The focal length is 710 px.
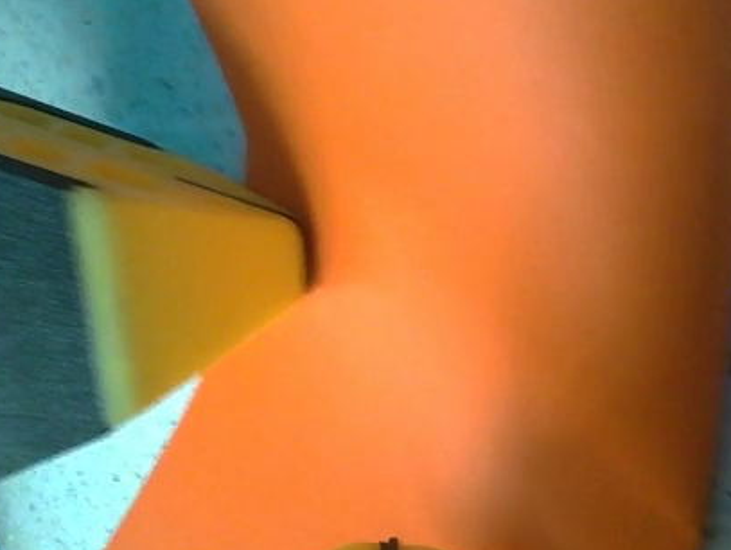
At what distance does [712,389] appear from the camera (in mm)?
72

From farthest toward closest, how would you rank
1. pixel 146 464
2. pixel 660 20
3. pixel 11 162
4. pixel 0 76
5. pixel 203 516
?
pixel 0 76
pixel 146 464
pixel 203 516
pixel 11 162
pixel 660 20

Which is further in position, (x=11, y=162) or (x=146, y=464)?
(x=146, y=464)

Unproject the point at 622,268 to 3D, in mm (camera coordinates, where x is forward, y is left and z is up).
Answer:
(78, -29, 1)

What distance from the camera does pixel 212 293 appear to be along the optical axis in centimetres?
10.6

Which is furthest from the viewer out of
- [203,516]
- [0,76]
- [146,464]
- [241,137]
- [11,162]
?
[0,76]

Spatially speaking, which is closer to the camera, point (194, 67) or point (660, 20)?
point (660, 20)

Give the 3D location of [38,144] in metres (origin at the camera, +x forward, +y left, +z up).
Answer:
(0.105, 0.048, 0.019)

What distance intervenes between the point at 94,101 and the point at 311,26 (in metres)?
0.10

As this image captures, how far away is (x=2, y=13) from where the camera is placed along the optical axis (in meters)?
0.24

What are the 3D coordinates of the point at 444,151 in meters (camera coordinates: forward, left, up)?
(0.096, -0.011, 0.017)

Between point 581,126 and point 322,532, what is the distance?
92mm

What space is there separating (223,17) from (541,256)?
0.267 ft

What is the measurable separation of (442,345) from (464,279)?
0.036ft

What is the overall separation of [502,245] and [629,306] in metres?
0.02

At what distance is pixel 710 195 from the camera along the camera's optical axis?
0.229ft

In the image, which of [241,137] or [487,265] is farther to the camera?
[241,137]

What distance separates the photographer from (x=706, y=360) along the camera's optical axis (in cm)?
7.2

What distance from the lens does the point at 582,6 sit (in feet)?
0.26

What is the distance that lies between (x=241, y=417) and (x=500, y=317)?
0.08 meters

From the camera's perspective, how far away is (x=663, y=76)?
0.07m

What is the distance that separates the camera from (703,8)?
0.07 meters

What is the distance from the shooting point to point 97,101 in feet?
0.61
